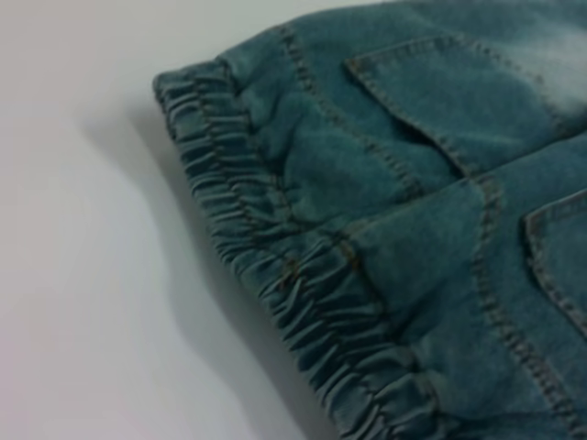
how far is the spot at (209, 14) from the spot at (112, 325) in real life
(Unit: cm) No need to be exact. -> Roughly 22cm in a straight line.
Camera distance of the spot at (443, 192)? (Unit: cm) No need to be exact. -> Somewhere near 30cm.
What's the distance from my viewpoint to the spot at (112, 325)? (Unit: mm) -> Depth: 263mm.
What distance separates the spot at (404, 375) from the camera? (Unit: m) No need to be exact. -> Depth: 0.26m.
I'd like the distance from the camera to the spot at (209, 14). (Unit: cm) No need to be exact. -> Roughly 37cm from the viewpoint.
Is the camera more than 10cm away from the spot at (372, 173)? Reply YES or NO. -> YES
